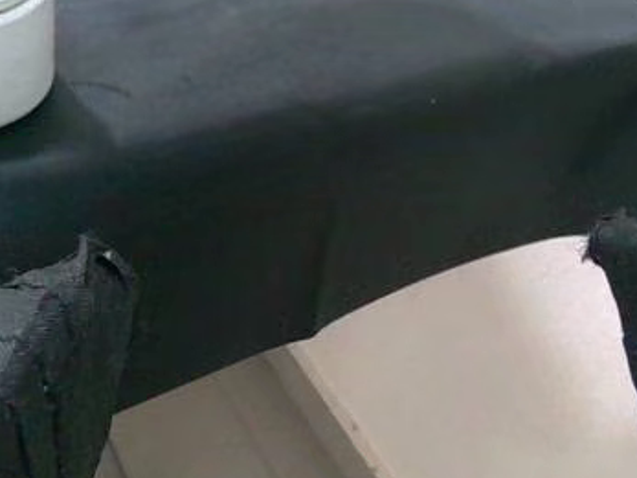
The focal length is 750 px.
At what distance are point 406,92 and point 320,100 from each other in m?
0.039

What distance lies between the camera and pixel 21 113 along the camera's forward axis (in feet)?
0.776

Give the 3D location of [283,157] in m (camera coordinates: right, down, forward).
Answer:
(-0.013, -0.030, 0.275)

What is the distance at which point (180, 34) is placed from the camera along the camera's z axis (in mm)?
292

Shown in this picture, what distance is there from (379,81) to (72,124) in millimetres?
120

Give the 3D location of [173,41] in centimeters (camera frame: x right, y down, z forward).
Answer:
(-5.7, -7.7, 28.7)

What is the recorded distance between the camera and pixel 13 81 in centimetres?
22.8

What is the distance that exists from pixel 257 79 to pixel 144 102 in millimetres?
46

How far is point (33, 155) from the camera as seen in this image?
23.2 centimetres

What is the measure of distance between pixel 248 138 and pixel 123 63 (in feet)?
0.181

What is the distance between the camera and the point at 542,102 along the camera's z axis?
1.102ft

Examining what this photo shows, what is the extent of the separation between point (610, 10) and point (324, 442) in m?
0.644

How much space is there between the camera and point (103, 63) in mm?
270

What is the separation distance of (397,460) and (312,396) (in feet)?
0.411

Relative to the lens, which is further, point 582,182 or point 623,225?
point 582,182

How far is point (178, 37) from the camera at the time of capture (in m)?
0.289

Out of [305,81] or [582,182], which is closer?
[305,81]

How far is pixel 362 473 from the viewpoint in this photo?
0.850 metres

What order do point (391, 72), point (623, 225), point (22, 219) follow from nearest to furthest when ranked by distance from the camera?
point (623, 225) → point (22, 219) → point (391, 72)

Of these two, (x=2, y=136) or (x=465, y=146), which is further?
(x=465, y=146)

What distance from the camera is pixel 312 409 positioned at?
2.910ft

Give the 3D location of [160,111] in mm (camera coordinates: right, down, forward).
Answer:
(-55, -45, 259)

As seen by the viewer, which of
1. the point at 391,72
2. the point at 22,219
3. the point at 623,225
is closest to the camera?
the point at 623,225
